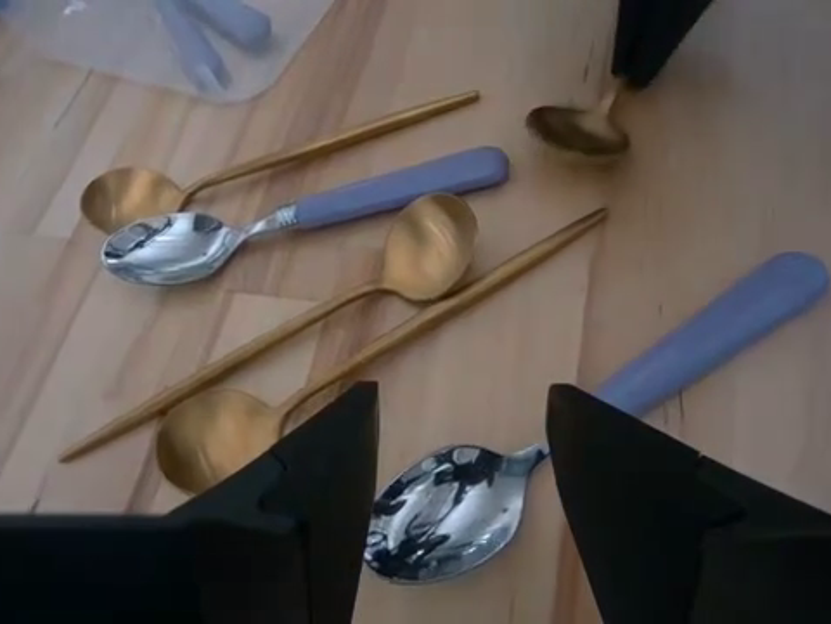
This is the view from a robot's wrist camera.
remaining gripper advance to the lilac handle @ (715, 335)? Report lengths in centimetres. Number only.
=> 6.9
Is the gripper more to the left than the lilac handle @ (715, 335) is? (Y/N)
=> Y
